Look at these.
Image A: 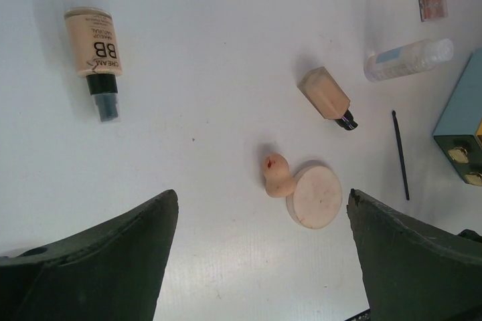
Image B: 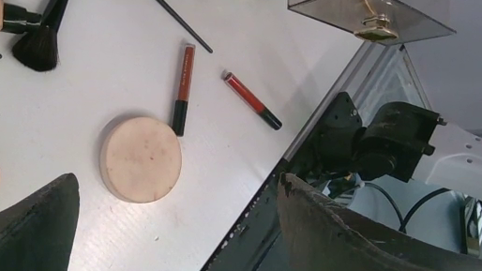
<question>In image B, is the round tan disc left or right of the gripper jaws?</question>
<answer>left</answer>
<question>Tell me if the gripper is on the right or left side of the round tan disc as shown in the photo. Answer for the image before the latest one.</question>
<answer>left</answer>
